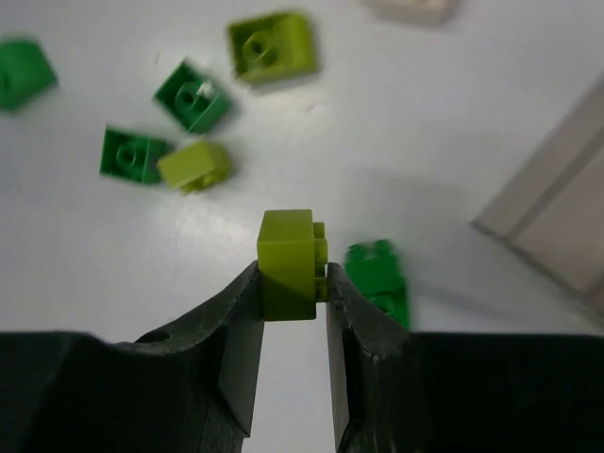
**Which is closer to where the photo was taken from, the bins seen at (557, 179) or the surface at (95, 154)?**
bins seen at (557, 179)

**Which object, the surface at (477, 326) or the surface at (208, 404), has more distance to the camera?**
surface at (477, 326)

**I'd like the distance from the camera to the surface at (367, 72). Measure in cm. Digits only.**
22

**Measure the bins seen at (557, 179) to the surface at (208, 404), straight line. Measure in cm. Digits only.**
23

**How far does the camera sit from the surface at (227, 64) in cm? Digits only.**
23

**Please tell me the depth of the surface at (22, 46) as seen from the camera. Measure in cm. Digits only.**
24

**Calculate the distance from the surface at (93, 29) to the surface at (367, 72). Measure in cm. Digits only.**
18

